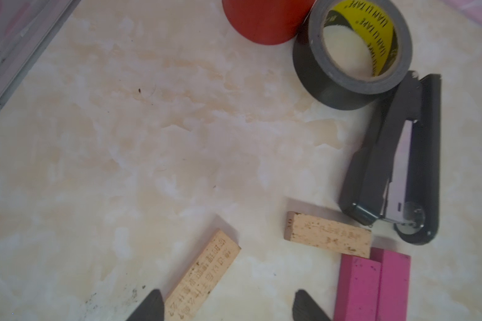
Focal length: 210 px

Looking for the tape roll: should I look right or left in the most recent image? Right.
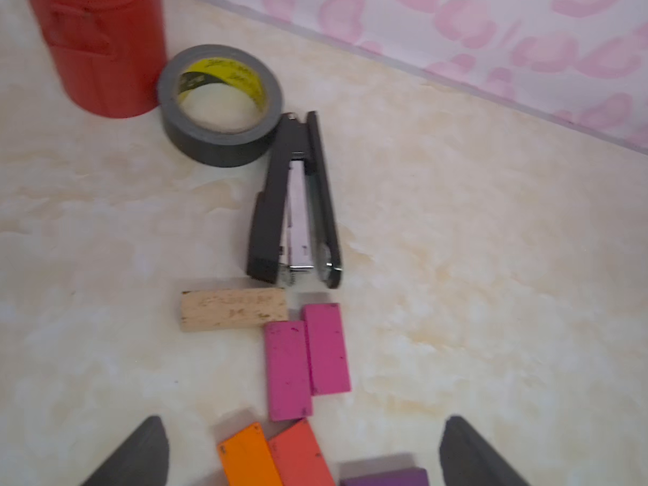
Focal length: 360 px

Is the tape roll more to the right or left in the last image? Left.
